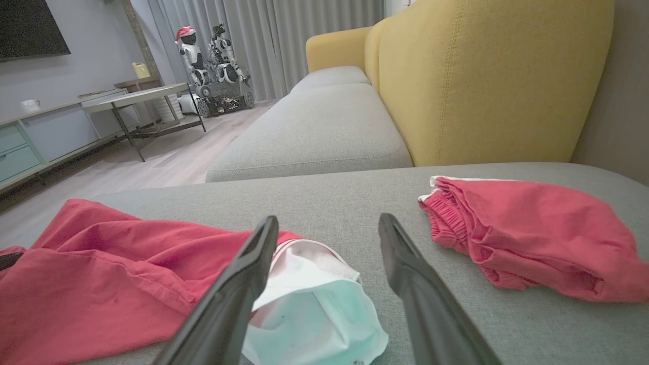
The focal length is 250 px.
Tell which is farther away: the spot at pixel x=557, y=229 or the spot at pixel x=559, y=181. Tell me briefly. The spot at pixel x=559, y=181, it's more distant.
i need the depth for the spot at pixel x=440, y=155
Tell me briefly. Roughly 54.2 centimetres from the viewpoint.
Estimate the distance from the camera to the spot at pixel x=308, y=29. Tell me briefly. 319.3 centimetres, roughly.
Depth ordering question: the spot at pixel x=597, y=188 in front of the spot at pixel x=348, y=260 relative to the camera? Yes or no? No.
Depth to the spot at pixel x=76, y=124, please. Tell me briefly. Approximately 193.4 centimetres.
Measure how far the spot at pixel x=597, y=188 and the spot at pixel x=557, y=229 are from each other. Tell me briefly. That's roughly 20.0 centimetres.
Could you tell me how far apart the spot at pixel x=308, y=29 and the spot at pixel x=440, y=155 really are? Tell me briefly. Around 343.9 centimetres, point to point.
